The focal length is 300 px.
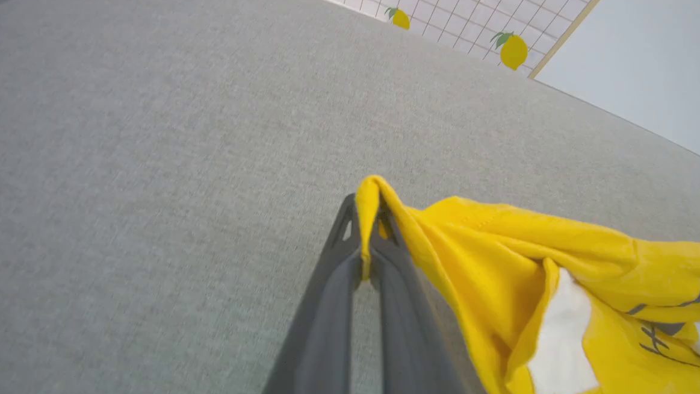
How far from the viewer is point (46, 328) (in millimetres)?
137

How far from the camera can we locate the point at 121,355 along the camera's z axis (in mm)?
143

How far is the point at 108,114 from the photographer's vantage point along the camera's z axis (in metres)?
0.198

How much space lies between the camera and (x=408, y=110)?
276 mm

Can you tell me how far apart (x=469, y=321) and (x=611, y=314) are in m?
0.111

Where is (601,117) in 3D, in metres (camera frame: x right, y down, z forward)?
(0.351, -0.111, 0.389)

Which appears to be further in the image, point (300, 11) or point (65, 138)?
point (300, 11)

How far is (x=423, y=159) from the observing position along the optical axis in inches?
9.67

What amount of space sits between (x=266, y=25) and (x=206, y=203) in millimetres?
218

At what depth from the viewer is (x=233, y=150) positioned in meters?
0.207

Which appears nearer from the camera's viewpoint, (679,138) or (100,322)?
(100,322)

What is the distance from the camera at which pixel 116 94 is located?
208mm

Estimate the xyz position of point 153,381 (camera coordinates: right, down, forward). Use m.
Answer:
(-0.096, 0.090, 0.144)

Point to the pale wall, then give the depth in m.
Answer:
(662, 66), 0.866 m

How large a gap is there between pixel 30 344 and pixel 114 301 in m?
0.037

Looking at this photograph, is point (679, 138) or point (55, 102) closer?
point (55, 102)

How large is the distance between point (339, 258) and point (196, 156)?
0.163 metres

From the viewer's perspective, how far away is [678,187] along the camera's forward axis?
341mm
